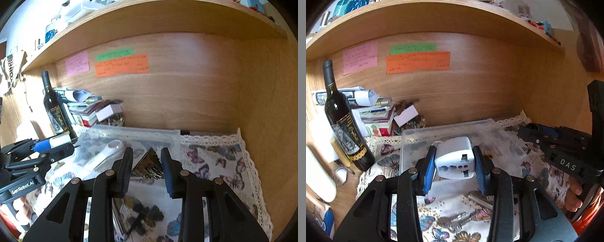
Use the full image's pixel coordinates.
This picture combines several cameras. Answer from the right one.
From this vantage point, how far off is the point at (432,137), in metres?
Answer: 0.354 m
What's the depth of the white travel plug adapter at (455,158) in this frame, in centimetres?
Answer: 9.8 cm
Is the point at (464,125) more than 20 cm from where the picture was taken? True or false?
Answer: true
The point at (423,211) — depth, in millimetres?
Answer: 160 mm
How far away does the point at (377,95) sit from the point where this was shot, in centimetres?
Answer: 29.6 cm
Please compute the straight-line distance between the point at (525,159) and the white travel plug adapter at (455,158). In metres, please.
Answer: 0.286 m
